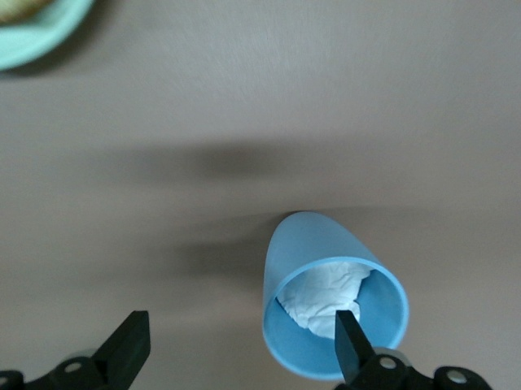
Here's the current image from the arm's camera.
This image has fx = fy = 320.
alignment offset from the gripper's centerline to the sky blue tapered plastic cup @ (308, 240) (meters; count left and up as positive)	[-0.04, 0.03]
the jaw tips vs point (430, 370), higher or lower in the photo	higher
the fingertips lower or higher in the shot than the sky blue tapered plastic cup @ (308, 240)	lower
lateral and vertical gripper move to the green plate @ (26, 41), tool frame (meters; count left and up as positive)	[0.14, 0.16]
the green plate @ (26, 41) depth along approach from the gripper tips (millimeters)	47
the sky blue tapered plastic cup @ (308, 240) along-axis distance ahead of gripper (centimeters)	3
